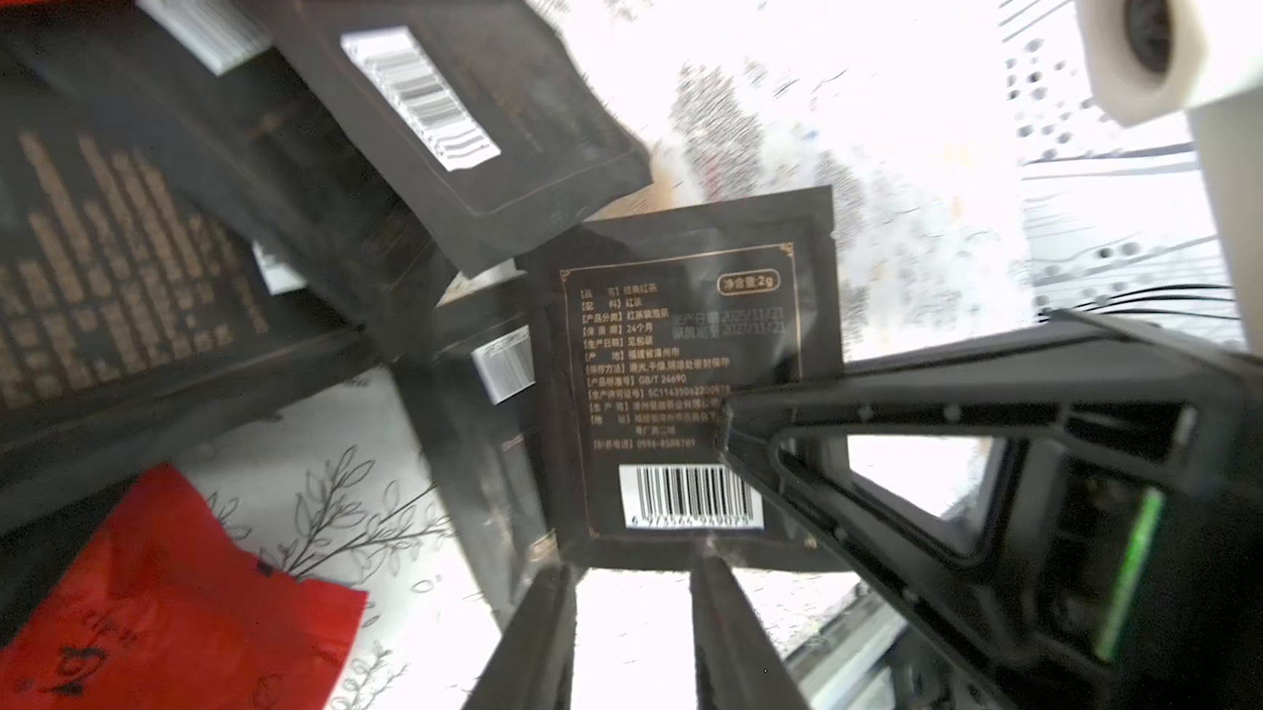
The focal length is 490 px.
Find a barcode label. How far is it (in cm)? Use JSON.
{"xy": [386, 55], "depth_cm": 11.0}
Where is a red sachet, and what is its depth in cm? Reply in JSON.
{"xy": [173, 637], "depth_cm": 8.5}
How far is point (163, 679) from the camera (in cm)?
8.3
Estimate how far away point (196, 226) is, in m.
0.089
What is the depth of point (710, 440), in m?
0.122
